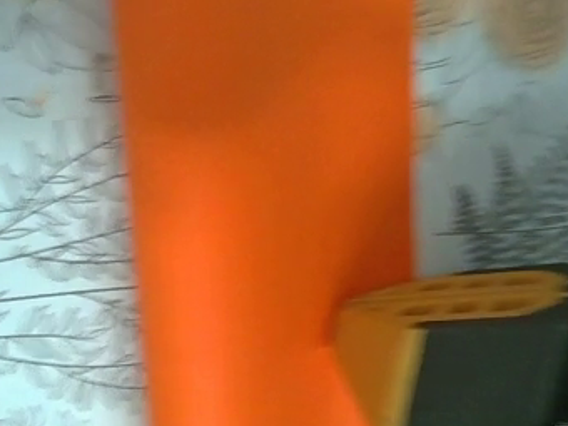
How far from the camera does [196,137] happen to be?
164 millimetres

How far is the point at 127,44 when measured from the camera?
156mm

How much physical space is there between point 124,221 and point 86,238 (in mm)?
10

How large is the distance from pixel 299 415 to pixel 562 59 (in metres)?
0.140

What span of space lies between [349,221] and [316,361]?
0.138 feet

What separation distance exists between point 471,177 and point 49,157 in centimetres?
12.4

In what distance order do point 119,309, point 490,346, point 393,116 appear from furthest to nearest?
point 393,116, point 119,309, point 490,346

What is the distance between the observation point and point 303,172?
0.591 ft

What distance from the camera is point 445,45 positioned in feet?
0.634

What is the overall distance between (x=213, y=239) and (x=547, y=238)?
120 millimetres

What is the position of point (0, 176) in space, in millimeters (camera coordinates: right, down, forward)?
(-65, -8, 154)

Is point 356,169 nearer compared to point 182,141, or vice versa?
point 182,141

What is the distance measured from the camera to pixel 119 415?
174mm

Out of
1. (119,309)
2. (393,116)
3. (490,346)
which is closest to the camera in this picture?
(490,346)

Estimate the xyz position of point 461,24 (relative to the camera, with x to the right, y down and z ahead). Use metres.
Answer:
(0.053, -0.056, 0.194)

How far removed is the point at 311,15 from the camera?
17.3 cm

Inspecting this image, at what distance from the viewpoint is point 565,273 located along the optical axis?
0.586 ft

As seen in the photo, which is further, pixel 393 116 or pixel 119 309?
pixel 393 116

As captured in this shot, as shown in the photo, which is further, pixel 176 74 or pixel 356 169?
pixel 356 169

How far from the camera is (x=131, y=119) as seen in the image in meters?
0.160

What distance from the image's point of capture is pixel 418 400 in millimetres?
158

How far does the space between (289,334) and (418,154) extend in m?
0.066

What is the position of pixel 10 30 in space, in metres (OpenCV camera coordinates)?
(-0.061, -0.041, 0.150)
